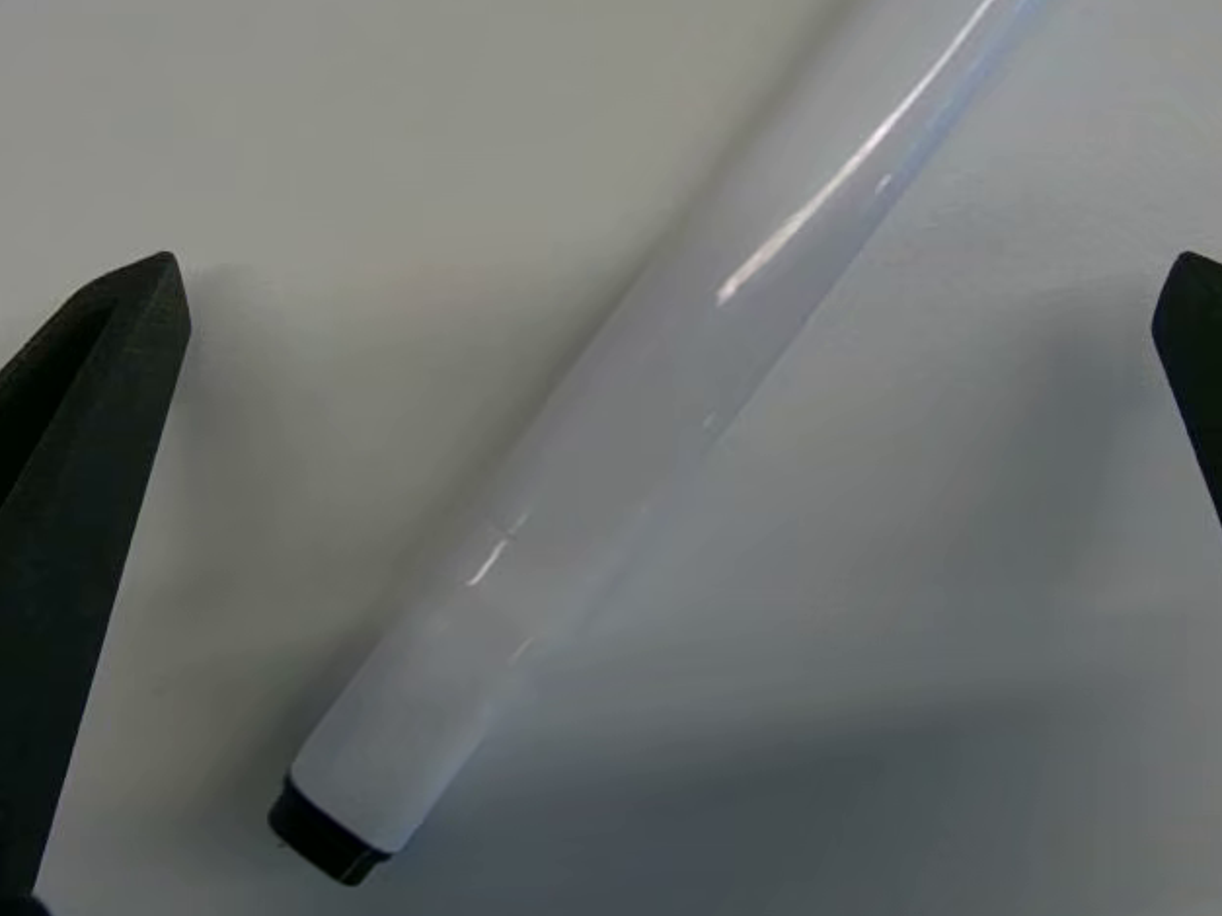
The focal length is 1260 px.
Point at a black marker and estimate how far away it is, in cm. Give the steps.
Position in the image: (780, 242)
Edges: (711, 189), (836, 283)
Size in the image = √((836 - 711)² + (283 - 189)²) = 156 px
Real size ≈ 1.5 cm
Distance = focal length · real size / size in the image = 1260 · 1.5 / 156 = 12.1 cm
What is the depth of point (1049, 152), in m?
0.13
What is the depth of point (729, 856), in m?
0.13
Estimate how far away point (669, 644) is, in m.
0.13
